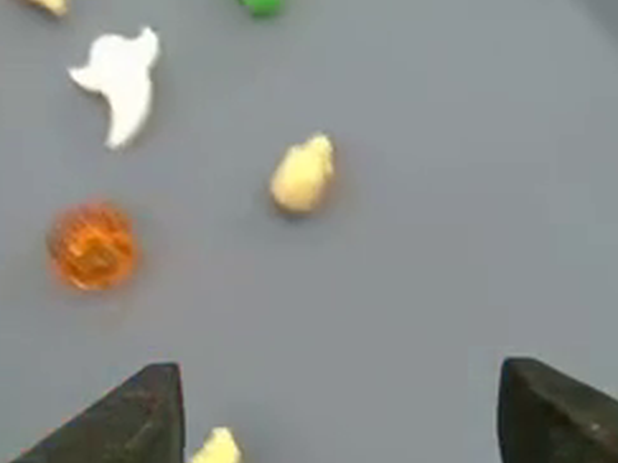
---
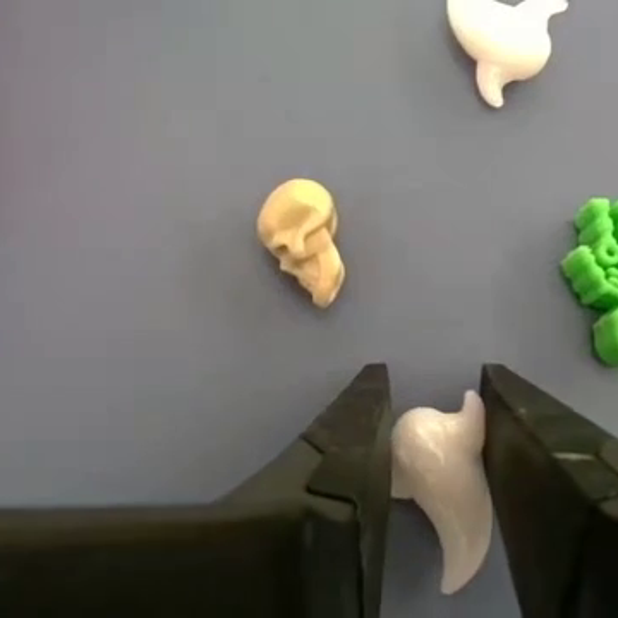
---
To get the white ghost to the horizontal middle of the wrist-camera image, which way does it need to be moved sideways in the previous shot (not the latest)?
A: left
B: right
B
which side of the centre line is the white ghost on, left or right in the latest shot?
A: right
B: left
A
